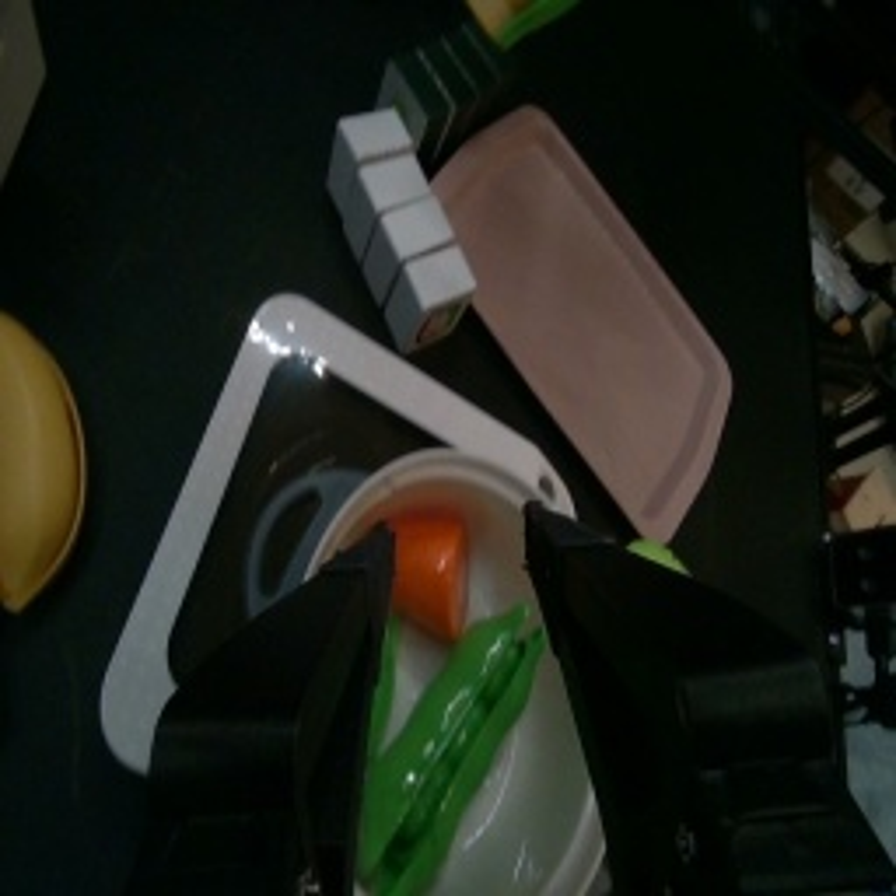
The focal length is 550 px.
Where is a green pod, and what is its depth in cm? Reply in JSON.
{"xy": [470, 771], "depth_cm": 19.7}
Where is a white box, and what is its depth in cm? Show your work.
Position in the image: (432, 295)
Endpoints: (388, 316), (474, 278)
Apparent span = sqrt((474 - 388)^2 + (316 - 278)^2) = 94 px
Real span: about 4.5 cm
Distance from the camera = focal length * real span / apparent span = 550 * 4.5 / 94 = 26.3 cm
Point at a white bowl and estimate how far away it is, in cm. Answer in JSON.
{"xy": [540, 771], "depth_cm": 21.1}
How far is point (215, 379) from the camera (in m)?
0.244
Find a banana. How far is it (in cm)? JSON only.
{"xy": [43, 442], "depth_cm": 19.0}
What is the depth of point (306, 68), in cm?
31.1
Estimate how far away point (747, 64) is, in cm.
52.4
